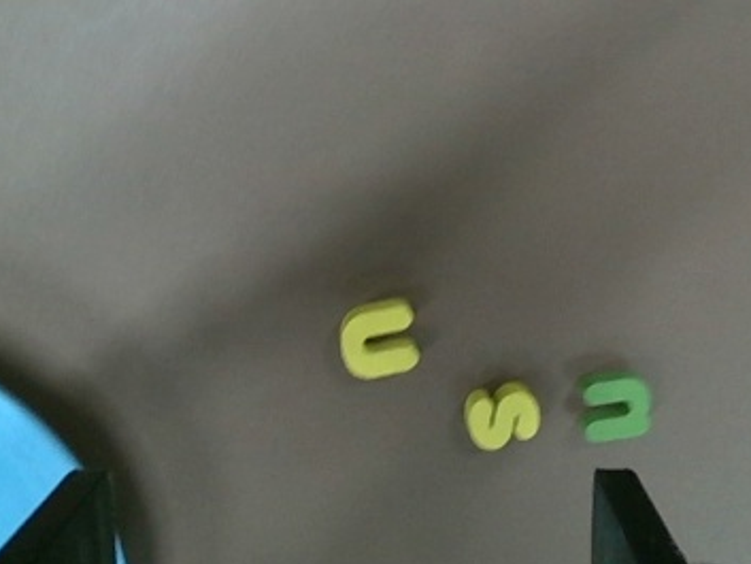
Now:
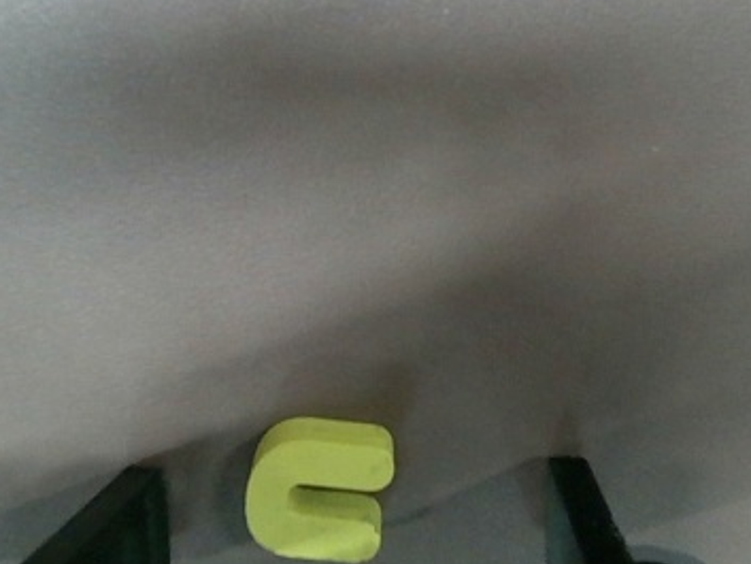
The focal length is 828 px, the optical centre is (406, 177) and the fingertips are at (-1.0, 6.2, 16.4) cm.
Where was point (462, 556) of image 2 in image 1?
[480, 348]
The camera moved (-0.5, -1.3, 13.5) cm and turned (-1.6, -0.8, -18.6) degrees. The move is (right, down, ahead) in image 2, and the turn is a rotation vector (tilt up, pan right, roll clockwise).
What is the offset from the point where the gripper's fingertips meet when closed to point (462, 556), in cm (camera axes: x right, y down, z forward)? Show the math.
In image 1: (480, 348)
Lens distortion: small
Corrected for the turn = (480, 348) rotated by (1.6, 0.8, 18.6) degrees = (437, 341)
Disparity in y = 341 - 556 = -215 px
Pixels from centre = 341 - 177 = 164 px
Depth = (focal length * move down - pixels from centre * move ahead) / disparity = (828 * (-1.3) - 164 * 13.5) / (-215) = (-1076.4 - 2214) / (-215) = -3290.4 / (-215) = 15.3 cm
Right of the camera = (x - centre x) * depth / focal length = (462 - 406) * 15.3 / 828 = 1.0 cm
Down from the camera = (y - centre y) * depth / focal length = (556 - 177) * 15.3 / 828 = 7.0 cm
Offset = (right, down, depth) - fingertips = (1.0, 7.0, 15.3) - (-1.0, 6.2, 16.4) = (2.0, 0.8, -1.1) cm
Would closing now pinch that exact spot? maybe
